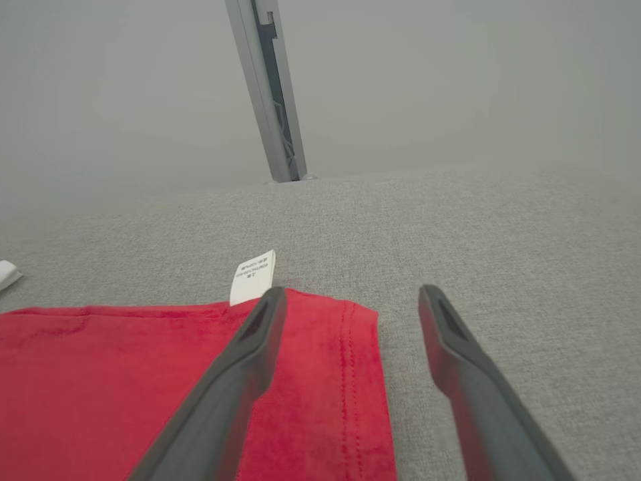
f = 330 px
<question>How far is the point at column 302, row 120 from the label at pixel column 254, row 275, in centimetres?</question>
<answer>48 centimetres</answer>
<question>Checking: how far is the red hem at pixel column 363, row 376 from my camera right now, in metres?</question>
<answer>0.13 metres</answer>
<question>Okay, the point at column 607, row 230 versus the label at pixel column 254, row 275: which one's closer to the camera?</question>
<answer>the label at pixel column 254, row 275</answer>
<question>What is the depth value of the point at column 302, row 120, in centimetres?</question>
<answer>60 centimetres</answer>
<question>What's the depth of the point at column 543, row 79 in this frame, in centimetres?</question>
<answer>54 centimetres</answer>
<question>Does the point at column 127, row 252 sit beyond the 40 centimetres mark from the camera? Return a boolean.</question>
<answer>false</answer>
